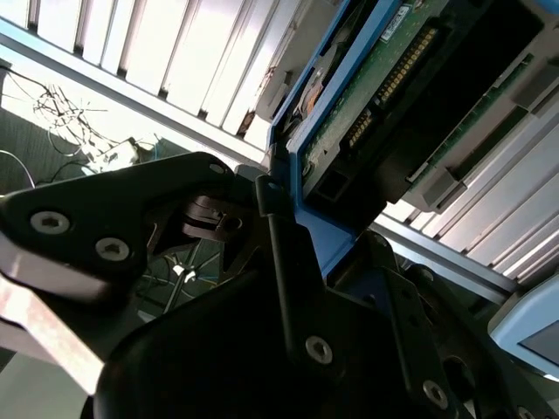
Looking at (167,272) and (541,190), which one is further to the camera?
(167,272)

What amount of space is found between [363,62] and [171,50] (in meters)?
0.221

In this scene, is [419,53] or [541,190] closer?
[419,53]

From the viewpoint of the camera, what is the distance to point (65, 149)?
1.311 metres

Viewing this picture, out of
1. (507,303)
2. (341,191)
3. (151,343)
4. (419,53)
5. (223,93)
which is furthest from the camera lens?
(507,303)

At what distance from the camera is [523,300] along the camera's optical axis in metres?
0.379

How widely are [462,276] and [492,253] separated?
4.3 cm

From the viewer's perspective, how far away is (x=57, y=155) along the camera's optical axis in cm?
132.5

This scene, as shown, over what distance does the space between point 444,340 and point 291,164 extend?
9.2 centimetres

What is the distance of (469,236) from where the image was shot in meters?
0.376

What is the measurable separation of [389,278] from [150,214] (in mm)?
69

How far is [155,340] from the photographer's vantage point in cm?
6.1

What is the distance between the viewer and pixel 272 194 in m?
0.116

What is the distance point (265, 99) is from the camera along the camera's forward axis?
0.296 metres

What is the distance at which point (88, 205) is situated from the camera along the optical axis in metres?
0.076

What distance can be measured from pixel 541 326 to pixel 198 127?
17.26 inches

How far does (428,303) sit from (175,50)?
0.286 metres

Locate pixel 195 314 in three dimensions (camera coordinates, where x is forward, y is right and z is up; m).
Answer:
(0.069, -0.017, -0.022)

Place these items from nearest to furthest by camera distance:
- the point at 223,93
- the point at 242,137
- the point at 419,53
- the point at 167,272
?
1. the point at 419,53
2. the point at 223,93
3. the point at 242,137
4. the point at 167,272

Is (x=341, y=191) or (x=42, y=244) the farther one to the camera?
(x=341, y=191)

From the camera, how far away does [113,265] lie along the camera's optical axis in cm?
6.7

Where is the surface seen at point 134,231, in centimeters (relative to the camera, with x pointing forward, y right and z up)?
(7.6, -3.2, -0.5)

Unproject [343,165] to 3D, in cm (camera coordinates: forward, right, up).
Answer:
(11.8, 2.2, 1.5)
